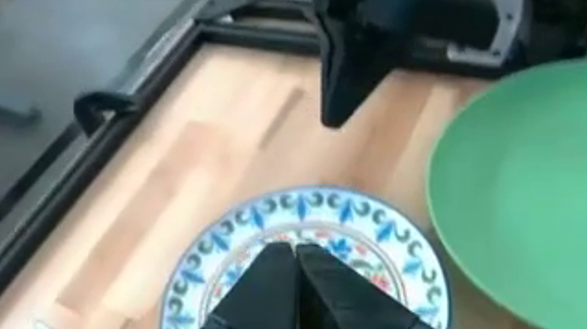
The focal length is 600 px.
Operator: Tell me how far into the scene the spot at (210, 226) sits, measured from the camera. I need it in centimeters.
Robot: That's 48.4 centimeters.
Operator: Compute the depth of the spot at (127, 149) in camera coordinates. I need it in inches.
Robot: That's 23.2 inches.
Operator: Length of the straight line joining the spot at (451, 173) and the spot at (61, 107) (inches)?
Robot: ~73.9 inches
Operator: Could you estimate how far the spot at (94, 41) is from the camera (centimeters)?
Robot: I'd estimate 231.4 centimeters.
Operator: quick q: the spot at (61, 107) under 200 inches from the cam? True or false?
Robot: true
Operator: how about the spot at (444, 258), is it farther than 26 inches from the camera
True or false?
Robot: false
